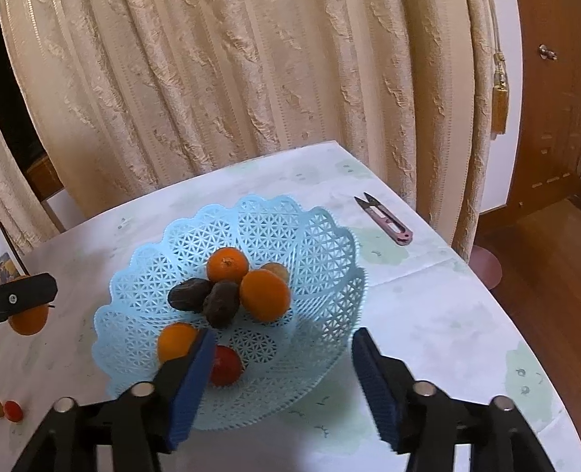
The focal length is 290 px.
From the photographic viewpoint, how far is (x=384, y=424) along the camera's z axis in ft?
0.227

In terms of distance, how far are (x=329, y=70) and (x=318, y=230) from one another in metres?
0.542

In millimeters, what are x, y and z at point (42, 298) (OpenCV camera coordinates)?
(-148, 33, 120)

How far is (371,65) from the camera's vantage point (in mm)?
590

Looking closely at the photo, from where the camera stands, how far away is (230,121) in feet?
2.150

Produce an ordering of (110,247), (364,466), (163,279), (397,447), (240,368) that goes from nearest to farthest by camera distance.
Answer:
(397,447), (364,466), (240,368), (163,279), (110,247)

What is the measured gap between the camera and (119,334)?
189 millimetres

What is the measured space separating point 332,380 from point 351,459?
0.057m

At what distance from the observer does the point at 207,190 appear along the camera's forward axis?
420 mm

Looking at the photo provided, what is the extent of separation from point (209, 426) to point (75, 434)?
0.083m

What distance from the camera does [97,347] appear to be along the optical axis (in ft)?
0.538

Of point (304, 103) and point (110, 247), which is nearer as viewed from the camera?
point (110, 247)

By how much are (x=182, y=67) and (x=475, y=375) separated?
0.737 metres

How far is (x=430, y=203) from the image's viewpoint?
82.3 centimetres

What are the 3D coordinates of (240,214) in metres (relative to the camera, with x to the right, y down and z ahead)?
(-0.048, -0.021, 0.276)

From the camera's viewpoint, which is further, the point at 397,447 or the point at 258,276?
the point at 258,276

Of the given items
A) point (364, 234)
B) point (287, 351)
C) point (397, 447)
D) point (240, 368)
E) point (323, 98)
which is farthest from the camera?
point (323, 98)

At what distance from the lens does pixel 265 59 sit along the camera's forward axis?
1.887 feet

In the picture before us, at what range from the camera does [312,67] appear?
2.018 feet

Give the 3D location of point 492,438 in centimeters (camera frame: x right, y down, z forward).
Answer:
(5.5, 5.1, 4.6)

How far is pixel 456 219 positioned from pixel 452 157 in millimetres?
236

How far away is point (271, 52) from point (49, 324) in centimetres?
69.4

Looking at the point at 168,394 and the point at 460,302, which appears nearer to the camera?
the point at 168,394
